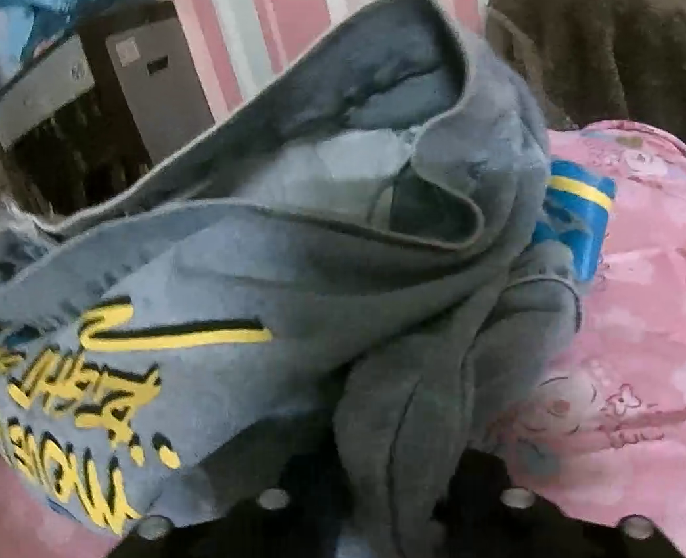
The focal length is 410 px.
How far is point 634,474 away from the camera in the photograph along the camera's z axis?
99 mm

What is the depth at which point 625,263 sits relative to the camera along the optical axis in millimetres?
178

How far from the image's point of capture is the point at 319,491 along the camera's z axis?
0.08m

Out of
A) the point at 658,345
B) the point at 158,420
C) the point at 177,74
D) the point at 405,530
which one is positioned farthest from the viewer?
the point at 177,74

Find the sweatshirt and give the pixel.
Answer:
[274,280]

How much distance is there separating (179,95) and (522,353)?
87.2cm

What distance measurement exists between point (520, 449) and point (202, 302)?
11.5 cm

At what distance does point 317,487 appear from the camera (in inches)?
3.24

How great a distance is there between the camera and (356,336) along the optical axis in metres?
0.11

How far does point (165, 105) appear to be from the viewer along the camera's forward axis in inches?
28.00

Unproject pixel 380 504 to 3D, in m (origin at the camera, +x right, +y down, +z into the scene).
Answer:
(0.008, 0.053, 0.085)

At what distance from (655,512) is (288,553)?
0.383 feet

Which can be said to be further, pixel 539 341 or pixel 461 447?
pixel 539 341

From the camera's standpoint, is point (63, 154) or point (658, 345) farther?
point (63, 154)

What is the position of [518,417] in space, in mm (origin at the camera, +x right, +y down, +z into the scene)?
(64, 51, 133)

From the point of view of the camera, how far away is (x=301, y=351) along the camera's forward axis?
10.7 cm

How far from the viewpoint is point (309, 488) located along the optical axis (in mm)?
81

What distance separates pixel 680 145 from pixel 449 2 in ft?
1.83
